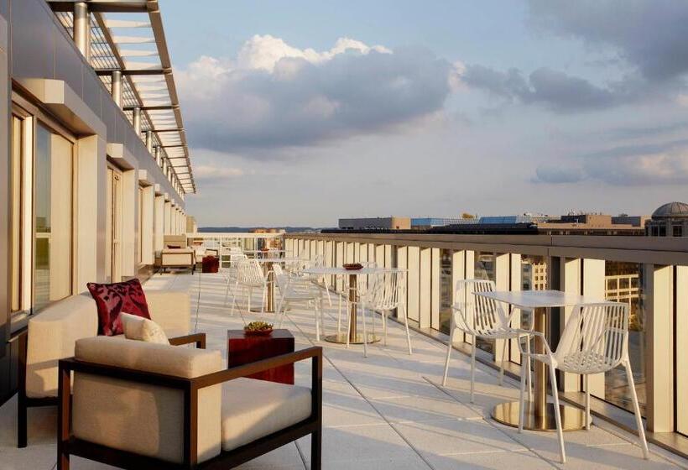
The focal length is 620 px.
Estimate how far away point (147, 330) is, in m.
2.54
